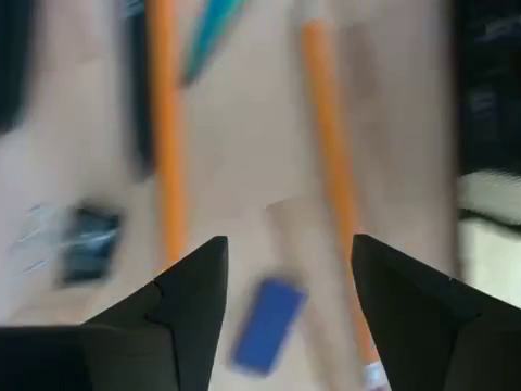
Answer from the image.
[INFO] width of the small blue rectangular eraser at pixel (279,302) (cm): 2
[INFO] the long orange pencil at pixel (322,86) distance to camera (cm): 15
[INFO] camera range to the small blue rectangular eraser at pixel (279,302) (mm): 161
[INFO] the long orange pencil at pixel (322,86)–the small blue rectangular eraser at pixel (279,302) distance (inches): 4
